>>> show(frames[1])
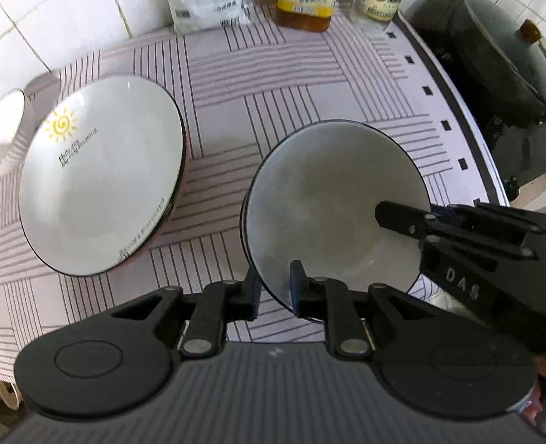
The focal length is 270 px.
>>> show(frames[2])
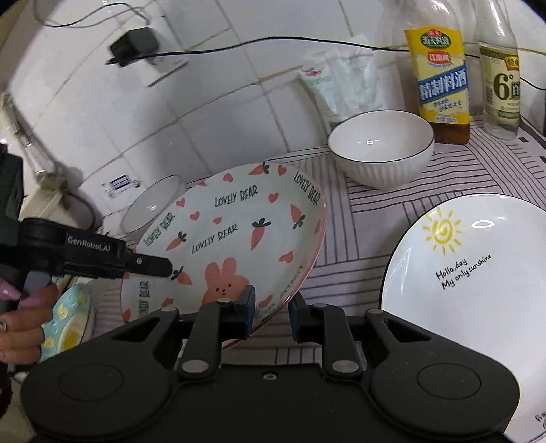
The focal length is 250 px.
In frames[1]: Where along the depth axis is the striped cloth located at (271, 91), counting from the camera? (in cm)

about 27.0 cm

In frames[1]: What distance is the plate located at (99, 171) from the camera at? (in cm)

about 23.8 cm

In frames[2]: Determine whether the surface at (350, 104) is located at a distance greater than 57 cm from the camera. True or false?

false

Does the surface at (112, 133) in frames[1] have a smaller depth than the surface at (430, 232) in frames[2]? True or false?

false

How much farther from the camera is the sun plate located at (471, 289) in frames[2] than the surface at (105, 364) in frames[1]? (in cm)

9.5 cm

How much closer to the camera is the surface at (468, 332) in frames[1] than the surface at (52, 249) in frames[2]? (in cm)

6.0 cm

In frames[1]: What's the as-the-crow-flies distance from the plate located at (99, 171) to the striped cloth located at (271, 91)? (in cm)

about 20.6 cm

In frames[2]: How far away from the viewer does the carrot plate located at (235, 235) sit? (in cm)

about 21.1 cm

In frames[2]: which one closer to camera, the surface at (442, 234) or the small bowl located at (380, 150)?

the surface at (442, 234)

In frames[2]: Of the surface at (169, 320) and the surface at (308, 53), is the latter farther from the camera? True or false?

true

